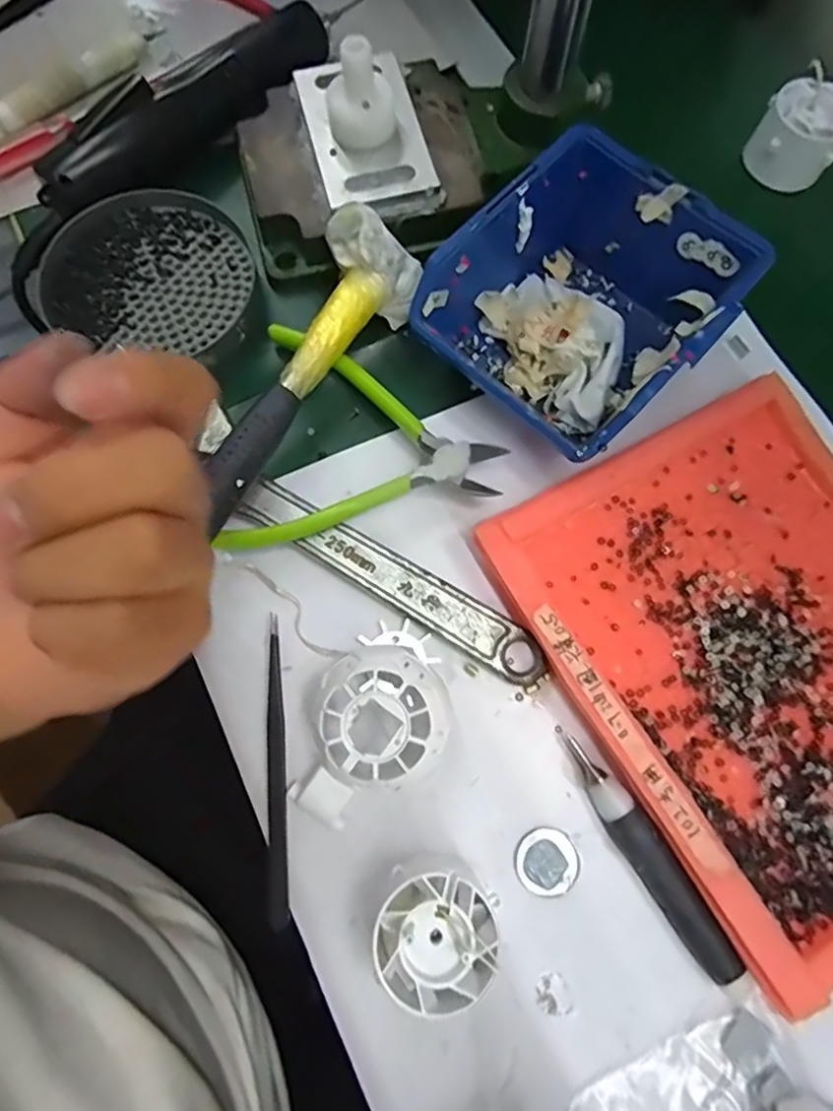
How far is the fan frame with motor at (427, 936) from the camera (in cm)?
23.8
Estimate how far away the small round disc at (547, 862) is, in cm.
26.0
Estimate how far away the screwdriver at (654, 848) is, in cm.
25.5
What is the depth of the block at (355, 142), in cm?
31.4
